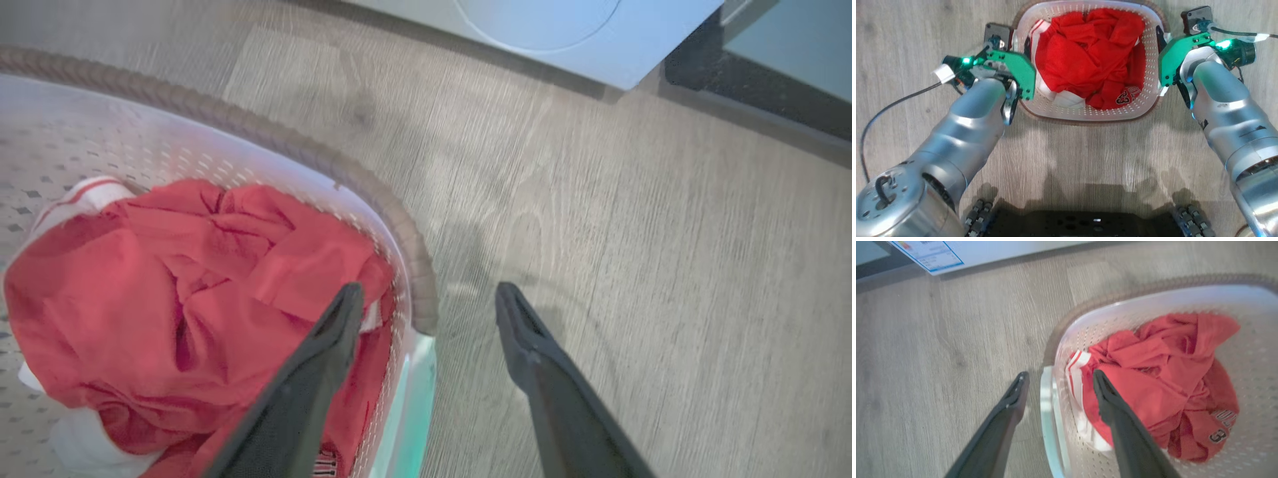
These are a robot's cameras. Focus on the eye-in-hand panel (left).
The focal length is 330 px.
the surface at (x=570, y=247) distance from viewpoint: 29.2 centimeters.
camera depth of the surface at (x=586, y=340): 28.1 centimeters.
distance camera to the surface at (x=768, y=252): 29.9 centimeters.
